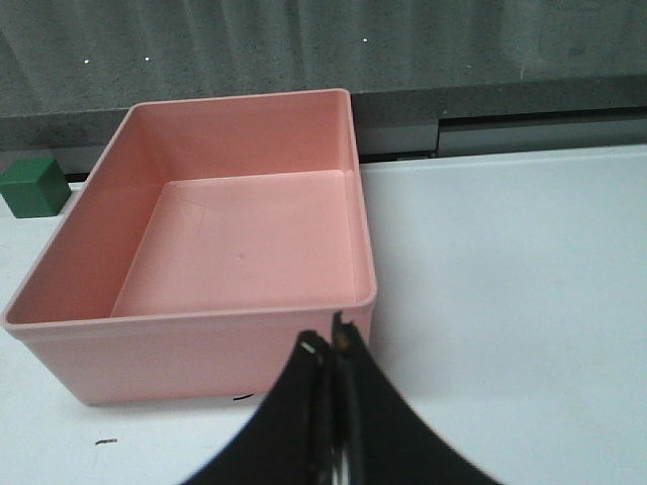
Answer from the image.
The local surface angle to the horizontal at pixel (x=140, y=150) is 87°.
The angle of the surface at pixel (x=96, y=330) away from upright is 2°.
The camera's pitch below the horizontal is 41°.
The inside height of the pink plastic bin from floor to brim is 98 mm.
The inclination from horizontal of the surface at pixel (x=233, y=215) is 0°.
